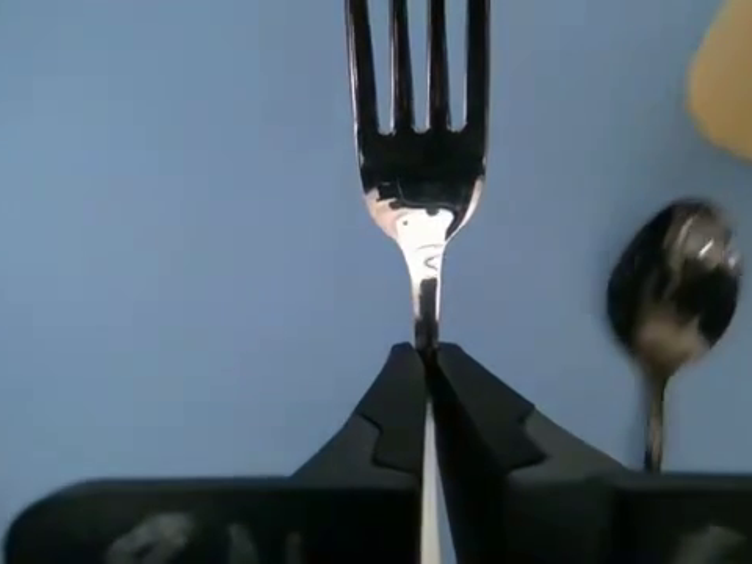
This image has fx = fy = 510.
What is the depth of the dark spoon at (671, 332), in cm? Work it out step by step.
Actual size ≈ 3.5 cm
Edge pixels: (607, 302), (707, 350)
Size in pixels = √((707 − 607)² + (350 − 302)²) = 111 px
Distance = focal length × actual size ÷ size in pixels = 510 × 3.5 ÷ 111 = 16.1 cm
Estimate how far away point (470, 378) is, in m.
0.084
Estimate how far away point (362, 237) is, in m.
0.187
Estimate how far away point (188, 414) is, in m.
0.185
